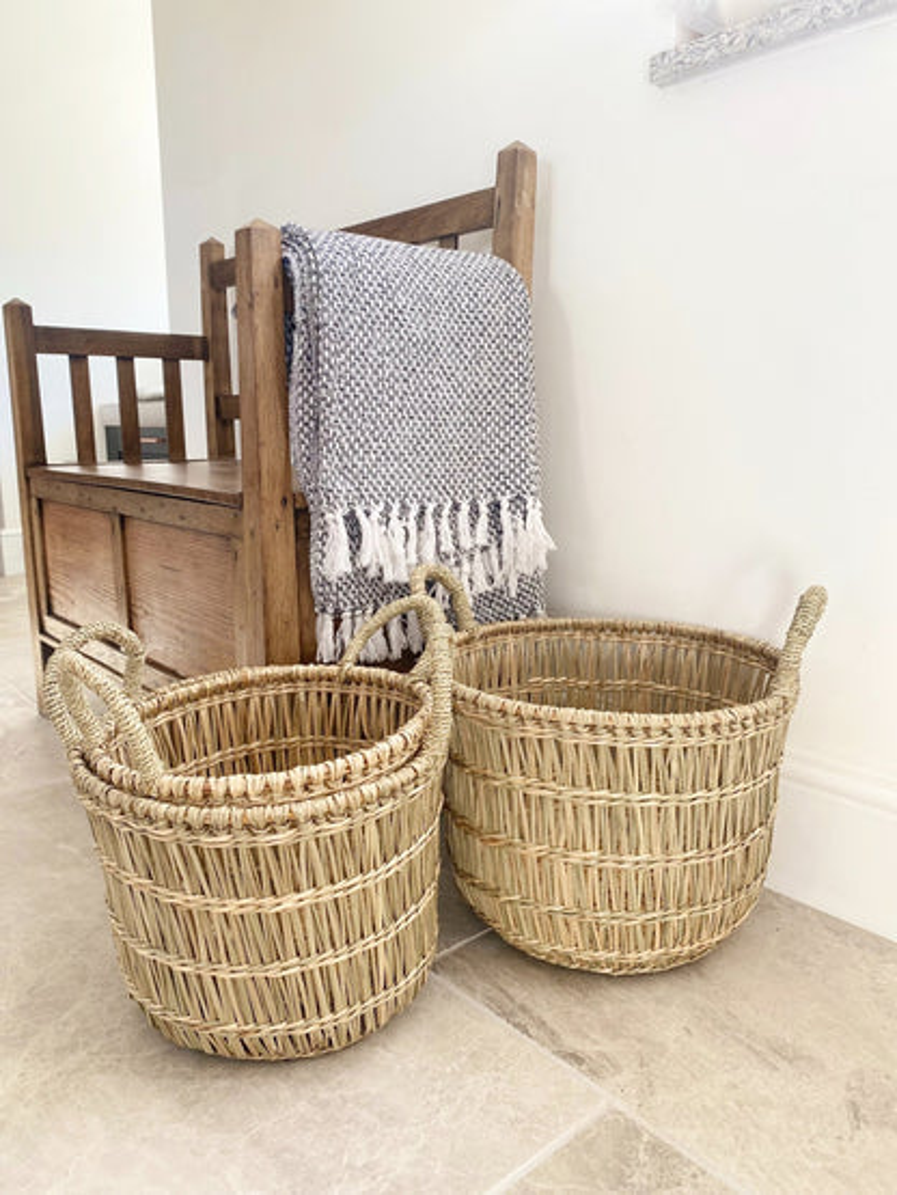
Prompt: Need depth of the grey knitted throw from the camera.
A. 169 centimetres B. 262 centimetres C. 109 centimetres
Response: A

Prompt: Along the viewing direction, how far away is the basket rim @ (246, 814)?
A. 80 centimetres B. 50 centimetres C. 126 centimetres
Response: C

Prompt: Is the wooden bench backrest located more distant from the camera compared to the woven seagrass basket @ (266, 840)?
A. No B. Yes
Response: B

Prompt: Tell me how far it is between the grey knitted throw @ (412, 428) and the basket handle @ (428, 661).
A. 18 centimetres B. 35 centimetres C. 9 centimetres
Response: B

